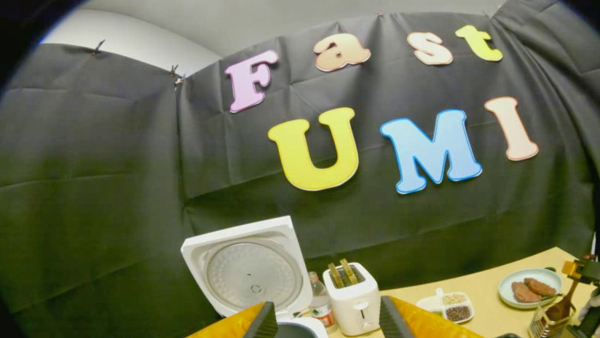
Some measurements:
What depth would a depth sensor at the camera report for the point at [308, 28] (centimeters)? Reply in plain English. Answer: Maybe 106.8 centimetres.
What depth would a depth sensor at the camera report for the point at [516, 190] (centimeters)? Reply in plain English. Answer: Maybe 62.2 centimetres.
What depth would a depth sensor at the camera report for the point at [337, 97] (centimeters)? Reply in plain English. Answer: Maybe 93.3 centimetres.
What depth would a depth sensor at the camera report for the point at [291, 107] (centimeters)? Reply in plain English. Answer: Maybe 99.7 centimetres.
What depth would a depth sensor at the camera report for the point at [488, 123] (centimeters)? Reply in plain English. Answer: Maybe 70.1 centimetres.
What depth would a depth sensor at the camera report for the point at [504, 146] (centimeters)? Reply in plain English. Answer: Maybe 66.6 centimetres.
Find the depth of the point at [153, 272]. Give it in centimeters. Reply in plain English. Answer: Looks like 74.9 centimetres.
